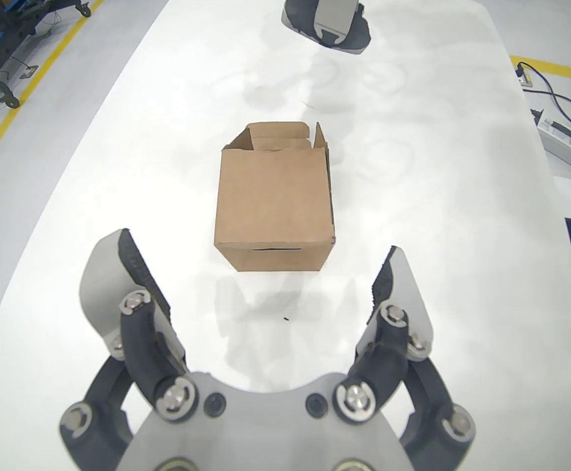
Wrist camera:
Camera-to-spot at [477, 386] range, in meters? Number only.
0.194
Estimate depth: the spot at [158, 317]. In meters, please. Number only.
0.079
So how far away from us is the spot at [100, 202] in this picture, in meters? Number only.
0.258
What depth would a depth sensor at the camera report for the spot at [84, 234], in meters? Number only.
0.243
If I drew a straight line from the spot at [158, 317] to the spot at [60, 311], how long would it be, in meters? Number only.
0.226
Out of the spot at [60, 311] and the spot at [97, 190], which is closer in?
spot at [60, 311]
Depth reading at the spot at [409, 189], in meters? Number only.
0.267
